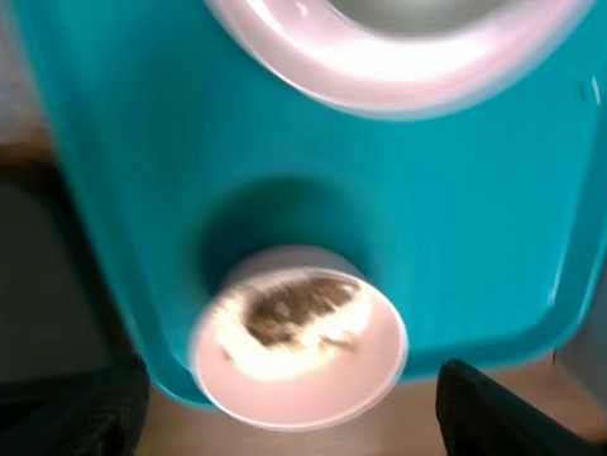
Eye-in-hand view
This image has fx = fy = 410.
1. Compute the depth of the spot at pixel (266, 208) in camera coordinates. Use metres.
0.237 metres
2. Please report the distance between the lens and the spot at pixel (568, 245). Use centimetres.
27.1 centimetres
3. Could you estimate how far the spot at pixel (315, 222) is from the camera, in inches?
9.6 inches
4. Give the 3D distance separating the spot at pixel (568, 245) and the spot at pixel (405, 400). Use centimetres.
16.9 centimetres
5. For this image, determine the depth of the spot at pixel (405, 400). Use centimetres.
33.3 centimetres
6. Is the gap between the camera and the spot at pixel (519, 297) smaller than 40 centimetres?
Yes
